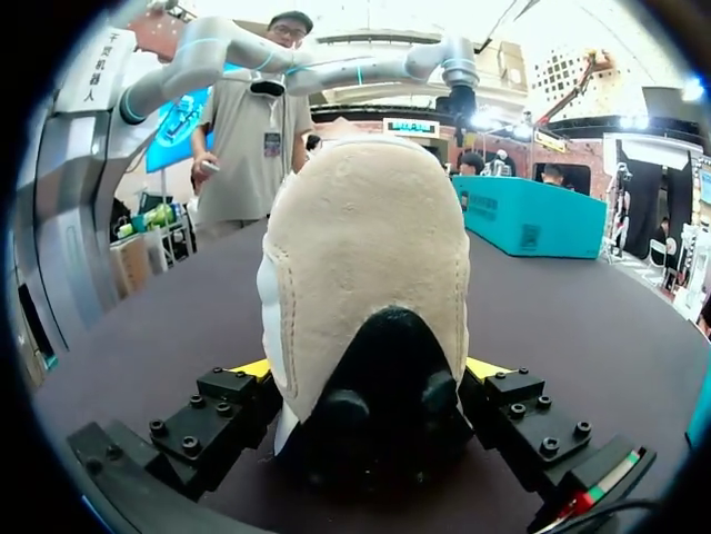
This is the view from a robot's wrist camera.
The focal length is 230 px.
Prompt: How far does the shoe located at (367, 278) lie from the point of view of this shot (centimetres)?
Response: 6.0 centimetres

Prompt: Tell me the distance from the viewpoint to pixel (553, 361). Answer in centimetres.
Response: 13.4 centimetres

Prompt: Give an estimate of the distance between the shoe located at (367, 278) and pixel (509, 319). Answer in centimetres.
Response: 19.4 centimetres

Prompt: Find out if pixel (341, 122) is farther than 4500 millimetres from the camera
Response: yes

